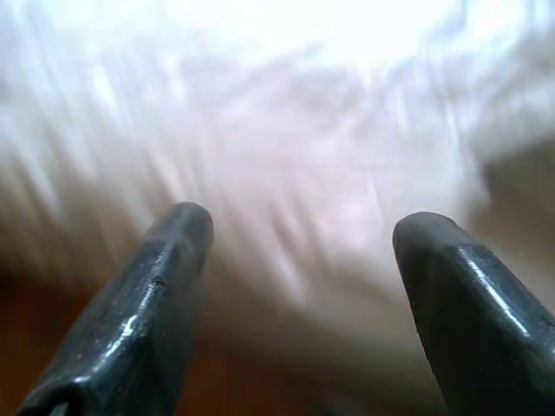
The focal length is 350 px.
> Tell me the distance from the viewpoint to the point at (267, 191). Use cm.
About 33.8 centimetres from the camera.
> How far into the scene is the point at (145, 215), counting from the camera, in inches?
Its depth is about 14.0 inches.
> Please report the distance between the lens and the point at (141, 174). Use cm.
36.1 centimetres, roughly.
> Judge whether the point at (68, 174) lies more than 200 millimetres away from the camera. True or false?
True.
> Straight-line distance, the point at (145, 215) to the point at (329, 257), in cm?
~19.1 centimetres
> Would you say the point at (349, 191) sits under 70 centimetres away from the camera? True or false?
True.
